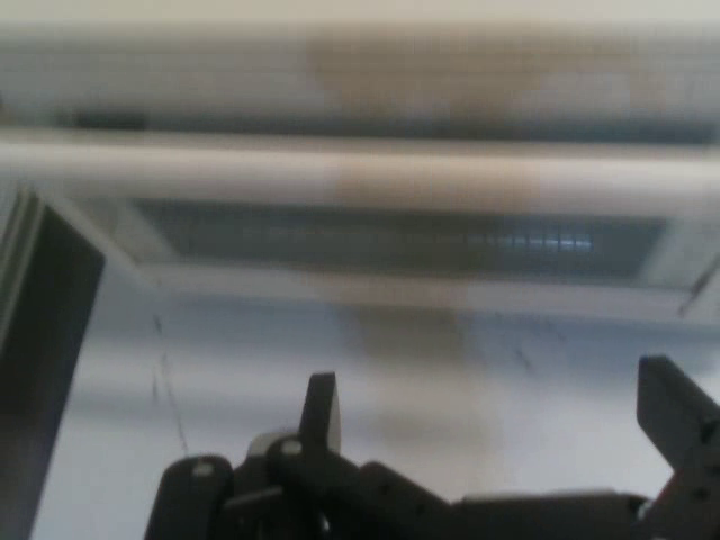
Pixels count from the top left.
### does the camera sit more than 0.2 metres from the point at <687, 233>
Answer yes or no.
Yes.

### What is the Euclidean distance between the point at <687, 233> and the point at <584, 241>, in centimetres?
9.2 centimetres.

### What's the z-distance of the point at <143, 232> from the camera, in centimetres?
48.5 centimetres.

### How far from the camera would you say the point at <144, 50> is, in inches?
11.4 inches.

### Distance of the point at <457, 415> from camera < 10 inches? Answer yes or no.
No.

